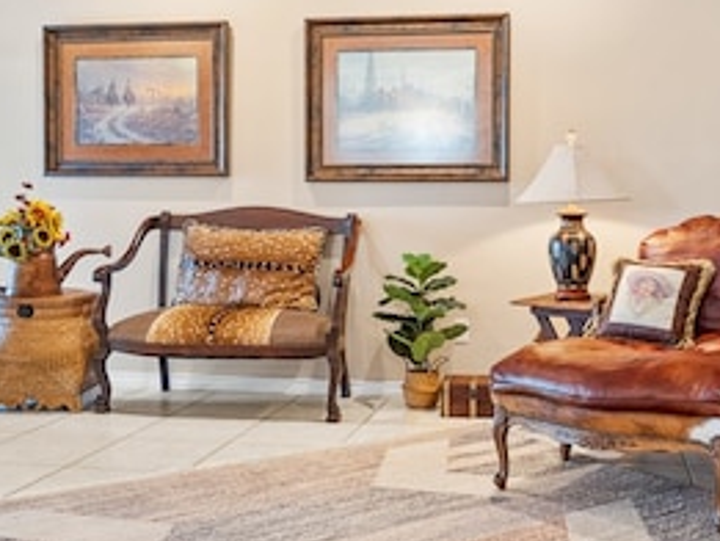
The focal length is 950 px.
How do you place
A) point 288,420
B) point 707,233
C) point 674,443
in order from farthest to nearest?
point 288,420 → point 707,233 → point 674,443

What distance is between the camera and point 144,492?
332 centimetres

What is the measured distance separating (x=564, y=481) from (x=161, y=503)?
4.41 ft

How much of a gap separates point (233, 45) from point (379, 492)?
2.55 meters

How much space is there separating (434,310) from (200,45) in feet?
5.91

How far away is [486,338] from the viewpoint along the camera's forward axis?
4655mm

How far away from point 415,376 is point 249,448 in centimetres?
91

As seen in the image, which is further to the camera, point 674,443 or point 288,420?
point 288,420

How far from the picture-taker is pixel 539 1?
4450mm

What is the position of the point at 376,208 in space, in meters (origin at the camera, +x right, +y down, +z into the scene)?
(0.09, -0.32, 4.73)

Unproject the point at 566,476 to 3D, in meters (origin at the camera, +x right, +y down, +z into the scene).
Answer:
(0.73, 0.72, 3.37)

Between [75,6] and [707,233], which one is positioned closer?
[707,233]

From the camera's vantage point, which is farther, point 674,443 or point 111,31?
point 111,31

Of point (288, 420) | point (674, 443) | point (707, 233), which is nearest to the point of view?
point (674, 443)

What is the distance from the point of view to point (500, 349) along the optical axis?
15.2ft

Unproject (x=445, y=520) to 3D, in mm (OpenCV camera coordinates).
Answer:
(268, 752, 2963)

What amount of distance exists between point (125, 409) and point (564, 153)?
2.34 m

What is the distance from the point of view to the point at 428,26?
4555mm

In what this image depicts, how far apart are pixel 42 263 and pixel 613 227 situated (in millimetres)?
2694

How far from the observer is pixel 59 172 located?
5.08 meters

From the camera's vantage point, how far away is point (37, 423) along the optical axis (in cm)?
437

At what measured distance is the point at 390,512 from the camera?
3.05m

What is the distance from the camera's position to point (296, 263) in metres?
4.59
